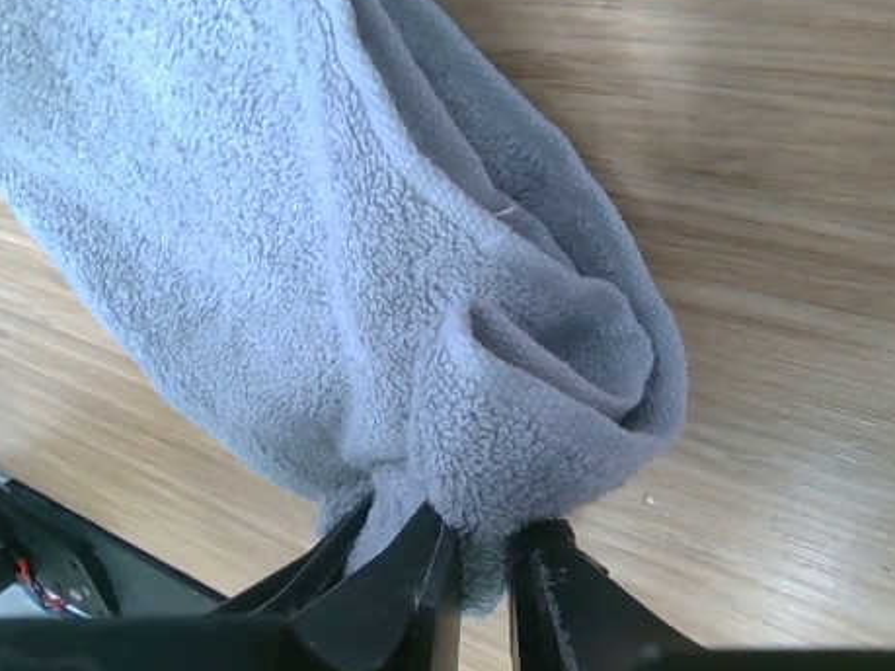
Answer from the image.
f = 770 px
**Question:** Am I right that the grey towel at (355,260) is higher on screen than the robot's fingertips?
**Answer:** yes

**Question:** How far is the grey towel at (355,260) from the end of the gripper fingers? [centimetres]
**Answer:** 5.1

